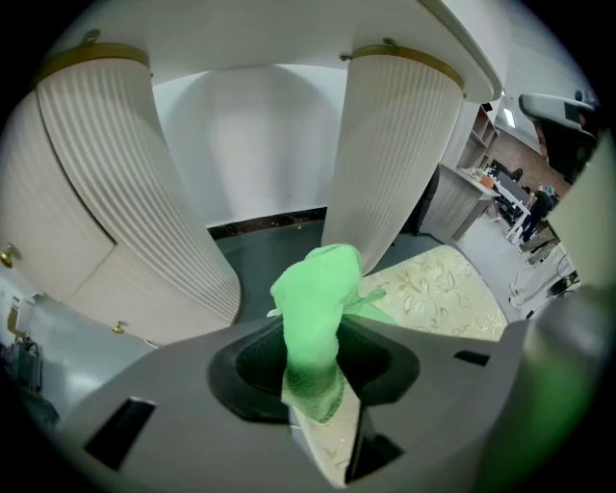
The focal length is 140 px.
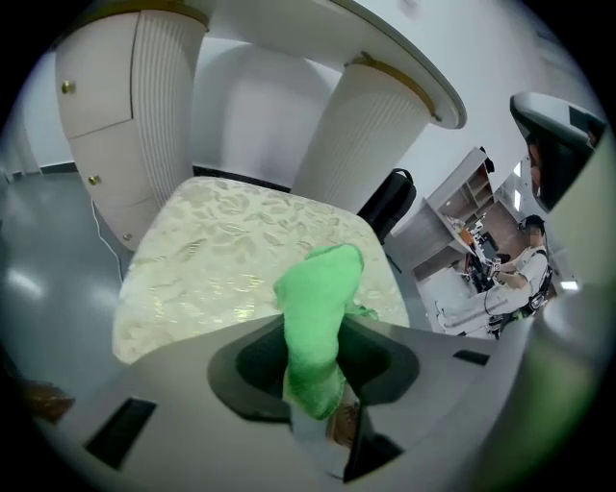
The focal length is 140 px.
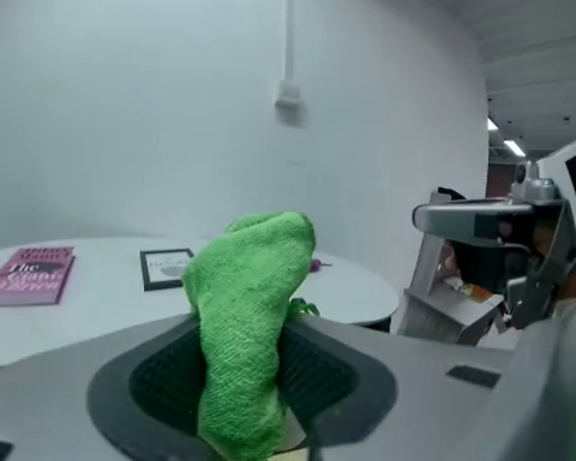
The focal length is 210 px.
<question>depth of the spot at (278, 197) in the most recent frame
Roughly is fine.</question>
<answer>83 cm</answer>
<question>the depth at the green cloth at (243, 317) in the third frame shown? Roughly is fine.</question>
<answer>9 cm</answer>
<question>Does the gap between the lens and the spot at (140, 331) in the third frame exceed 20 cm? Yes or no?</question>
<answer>no</answer>
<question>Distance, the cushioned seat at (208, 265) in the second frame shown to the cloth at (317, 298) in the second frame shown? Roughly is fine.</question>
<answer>10 cm</answer>
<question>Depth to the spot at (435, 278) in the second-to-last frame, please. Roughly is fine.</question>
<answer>132 cm</answer>
